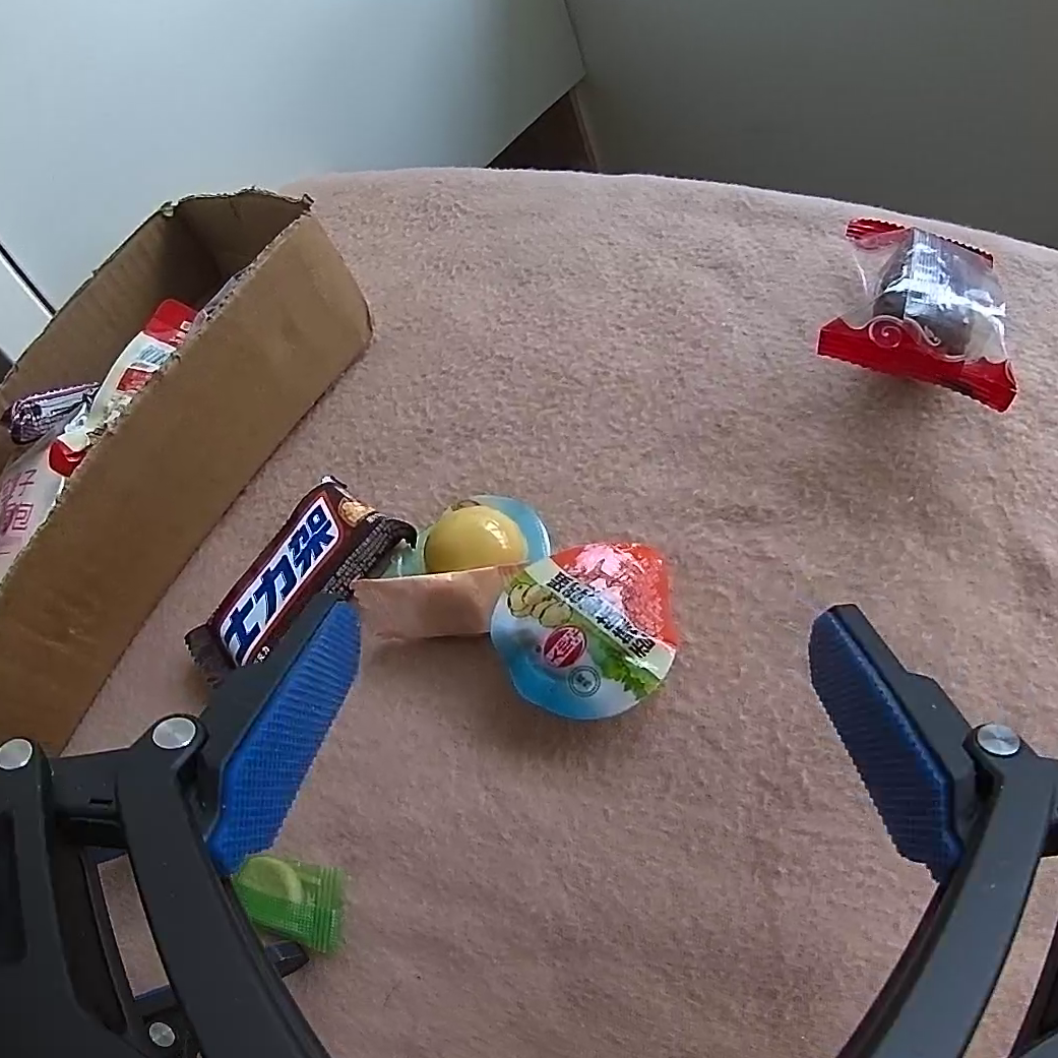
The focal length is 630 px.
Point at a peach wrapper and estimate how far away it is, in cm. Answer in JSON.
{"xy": [431, 601], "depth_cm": 14.8}
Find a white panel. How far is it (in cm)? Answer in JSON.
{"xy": [167, 17], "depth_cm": 26.8}
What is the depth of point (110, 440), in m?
0.15
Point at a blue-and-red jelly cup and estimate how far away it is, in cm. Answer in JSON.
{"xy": [587, 626], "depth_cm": 13.3}
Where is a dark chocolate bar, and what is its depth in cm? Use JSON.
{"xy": [296, 581], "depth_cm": 15.7}
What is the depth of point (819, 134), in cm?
59.1
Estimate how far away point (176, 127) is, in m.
0.31
